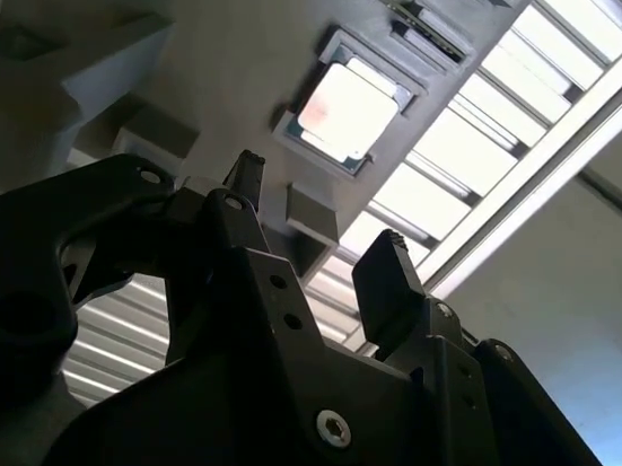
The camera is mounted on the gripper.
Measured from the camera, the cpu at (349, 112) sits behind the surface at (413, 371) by 5.3 inches.
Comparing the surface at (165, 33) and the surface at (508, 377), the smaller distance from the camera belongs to the surface at (508, 377).
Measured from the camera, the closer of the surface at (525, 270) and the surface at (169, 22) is the surface at (169, 22).
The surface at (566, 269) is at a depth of 54.1 inches.
